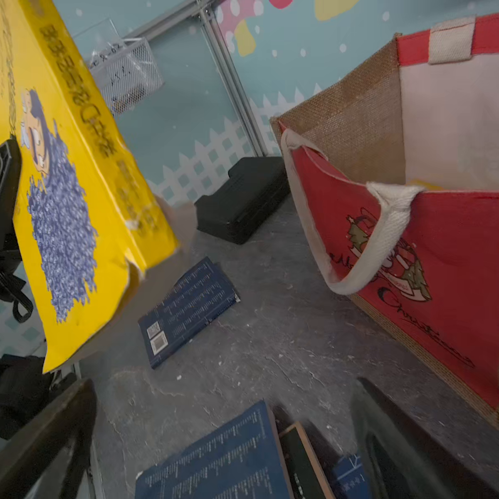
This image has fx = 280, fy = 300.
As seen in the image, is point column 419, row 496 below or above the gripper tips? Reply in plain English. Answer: Point column 419, row 496 appears below the gripper tips in the image.
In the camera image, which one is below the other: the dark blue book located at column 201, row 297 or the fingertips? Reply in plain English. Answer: The fingertips appear below the dark blue book located at column 201, row 297 in the camera image.
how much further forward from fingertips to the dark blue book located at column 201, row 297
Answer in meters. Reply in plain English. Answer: For the fingertips to be even with the dark blue book located at column 201, row 297, the arm must advance 0.370 meters.
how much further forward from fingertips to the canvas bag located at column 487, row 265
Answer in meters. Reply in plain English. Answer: For the fingertips to be even with the canvas bag located at column 487, row 265, the arm must advance 0.078 meters.
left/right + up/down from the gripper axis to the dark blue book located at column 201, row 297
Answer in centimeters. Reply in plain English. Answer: To center the dark blue book located at column 201, row 297 on the tool axis, the gripper moves 4.6 centimeters left and 23.7 centimeters down.
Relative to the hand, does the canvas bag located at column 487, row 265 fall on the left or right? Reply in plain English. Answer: Relative to the end effector, the canvas bag located at column 487, row 265 falls on the right.
